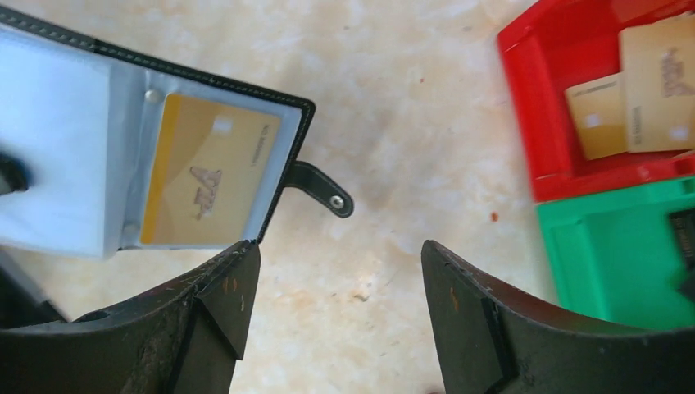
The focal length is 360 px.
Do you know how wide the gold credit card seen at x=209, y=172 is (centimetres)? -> 5.0
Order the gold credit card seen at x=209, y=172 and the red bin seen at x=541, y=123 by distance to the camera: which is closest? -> gold credit card
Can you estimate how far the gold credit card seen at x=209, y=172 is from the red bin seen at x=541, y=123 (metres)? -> 0.199
